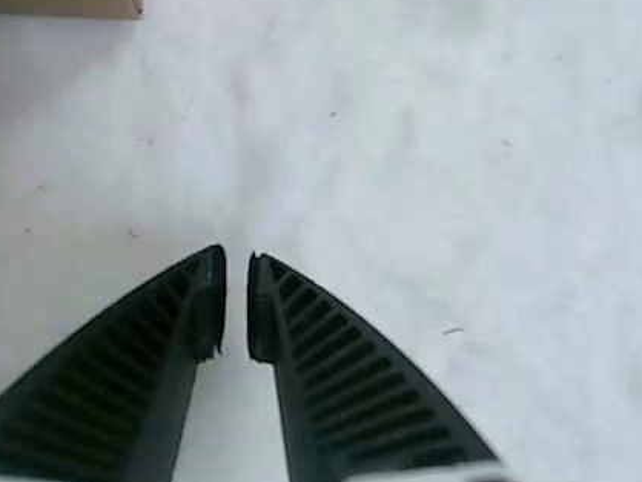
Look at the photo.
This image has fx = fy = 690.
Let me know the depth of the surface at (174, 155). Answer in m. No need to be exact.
0.15 m
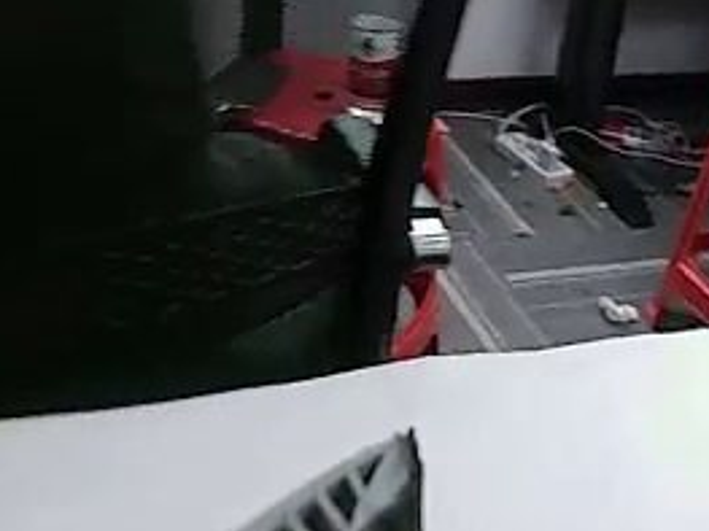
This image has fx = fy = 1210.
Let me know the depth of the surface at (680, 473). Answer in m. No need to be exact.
0.55 m
